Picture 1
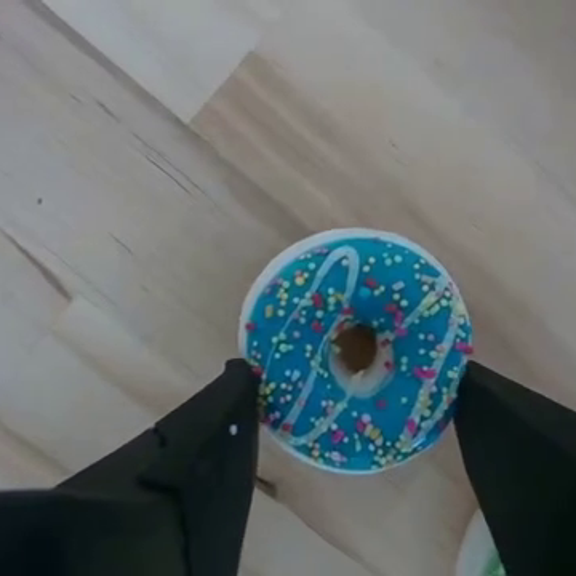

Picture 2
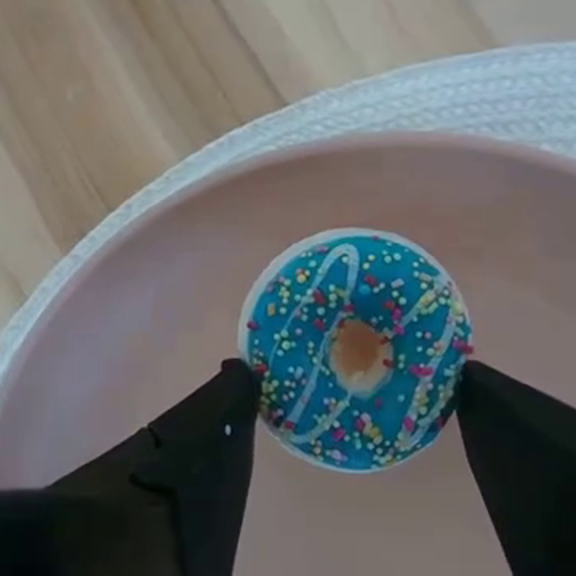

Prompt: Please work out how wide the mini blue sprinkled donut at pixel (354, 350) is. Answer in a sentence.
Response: The width across the mini blue sprinkled donut at pixel (354, 350) works out to 4.1 centimetres.

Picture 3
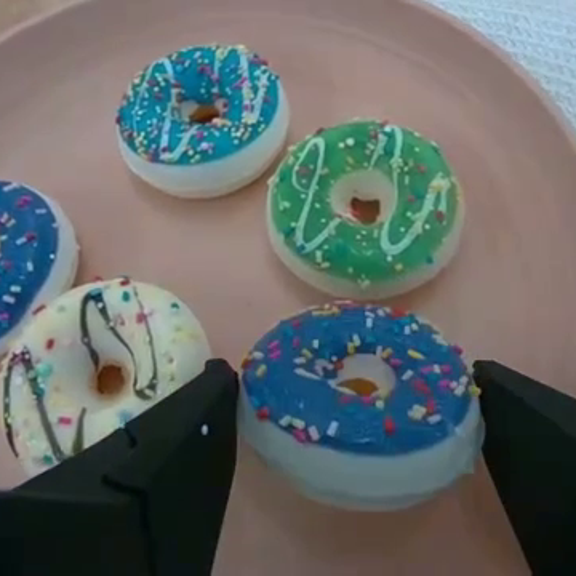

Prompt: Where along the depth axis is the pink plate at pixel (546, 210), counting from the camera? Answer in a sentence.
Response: The camera is separated from the pink plate at pixel (546, 210) by 12.3 centimetres.

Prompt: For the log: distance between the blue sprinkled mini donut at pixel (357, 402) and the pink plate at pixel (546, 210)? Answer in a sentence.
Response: The blue sprinkled mini donut at pixel (357, 402) and the pink plate at pixel (546, 210) sit about 6.9 centimetres from each other.

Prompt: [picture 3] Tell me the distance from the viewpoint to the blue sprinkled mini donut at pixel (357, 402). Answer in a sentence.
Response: The camera sees the blue sprinkled mini donut at pixel (357, 402) at a depth of 9.5 centimetres.

